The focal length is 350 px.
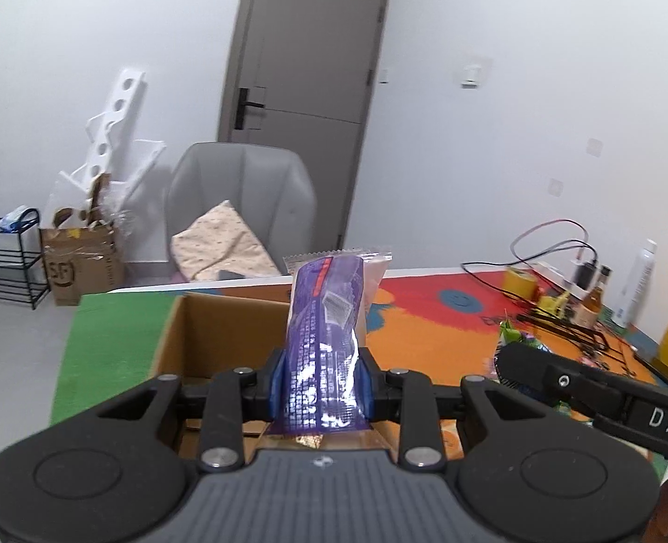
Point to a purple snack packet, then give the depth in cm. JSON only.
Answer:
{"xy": [325, 334], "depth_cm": 13.8}

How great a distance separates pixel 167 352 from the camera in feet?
0.775

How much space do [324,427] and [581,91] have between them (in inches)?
48.13

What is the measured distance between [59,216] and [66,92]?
0.657m

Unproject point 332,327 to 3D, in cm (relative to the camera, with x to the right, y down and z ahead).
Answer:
(-0.1, 2.3, 14.0)

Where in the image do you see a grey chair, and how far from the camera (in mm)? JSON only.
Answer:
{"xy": [241, 204], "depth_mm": 1073}

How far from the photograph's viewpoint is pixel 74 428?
55mm

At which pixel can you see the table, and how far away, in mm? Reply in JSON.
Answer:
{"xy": [111, 316], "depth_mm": 389}

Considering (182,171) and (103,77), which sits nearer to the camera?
(182,171)

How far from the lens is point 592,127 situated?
0.786 m

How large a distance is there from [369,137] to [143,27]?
57.24 inches

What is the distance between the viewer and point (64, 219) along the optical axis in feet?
4.366

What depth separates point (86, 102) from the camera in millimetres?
1288

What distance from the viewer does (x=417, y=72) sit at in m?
1.525

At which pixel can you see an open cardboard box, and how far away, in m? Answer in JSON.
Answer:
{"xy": [214, 334], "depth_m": 0.308}

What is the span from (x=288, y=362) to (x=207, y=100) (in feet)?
6.040

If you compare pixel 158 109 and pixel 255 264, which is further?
pixel 158 109

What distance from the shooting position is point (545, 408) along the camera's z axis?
0.241 ft

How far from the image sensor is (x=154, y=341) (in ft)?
1.214

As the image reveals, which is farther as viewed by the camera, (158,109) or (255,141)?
(255,141)

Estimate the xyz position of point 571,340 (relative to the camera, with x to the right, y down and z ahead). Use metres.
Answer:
(0.460, 0.131, 0.547)
